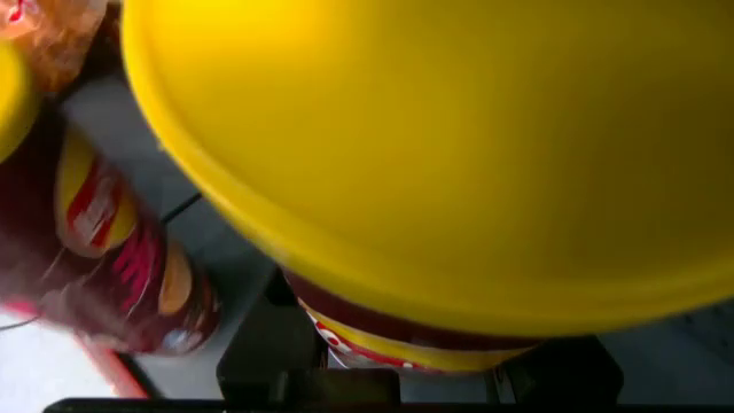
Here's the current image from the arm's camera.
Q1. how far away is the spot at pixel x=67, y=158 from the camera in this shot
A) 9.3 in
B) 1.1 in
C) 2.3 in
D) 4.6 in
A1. D

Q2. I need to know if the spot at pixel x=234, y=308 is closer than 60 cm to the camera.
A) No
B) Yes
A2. B

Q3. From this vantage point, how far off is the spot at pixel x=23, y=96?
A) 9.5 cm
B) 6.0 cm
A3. A

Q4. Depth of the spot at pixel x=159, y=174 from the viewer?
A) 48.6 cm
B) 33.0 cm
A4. B

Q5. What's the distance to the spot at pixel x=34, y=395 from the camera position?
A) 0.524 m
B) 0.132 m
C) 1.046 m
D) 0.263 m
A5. D

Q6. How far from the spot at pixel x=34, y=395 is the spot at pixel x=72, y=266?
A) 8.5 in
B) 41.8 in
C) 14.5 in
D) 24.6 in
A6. A

